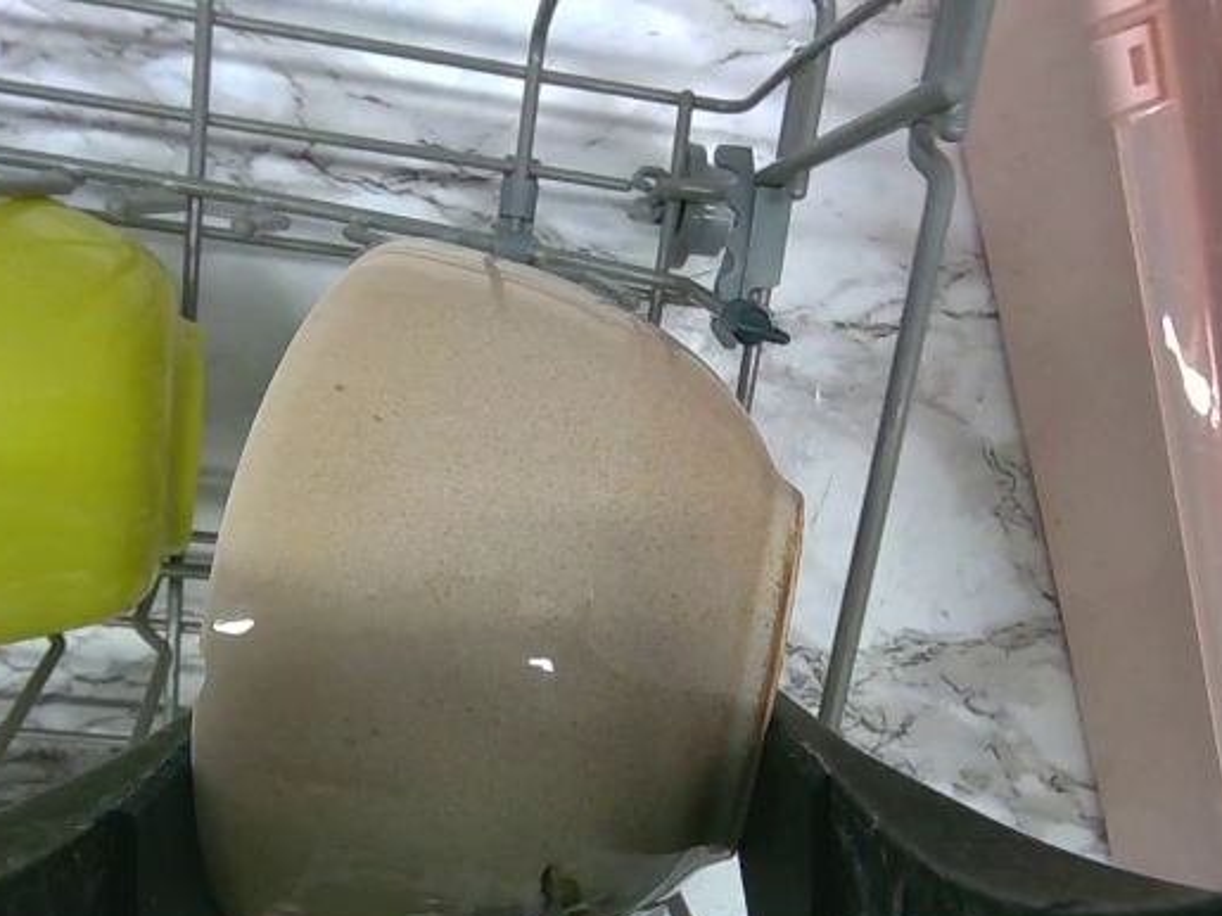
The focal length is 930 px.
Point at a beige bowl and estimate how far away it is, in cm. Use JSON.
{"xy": [494, 596], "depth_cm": 10.4}
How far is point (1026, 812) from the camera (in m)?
0.38
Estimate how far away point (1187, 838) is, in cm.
29.5
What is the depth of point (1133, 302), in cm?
23.6
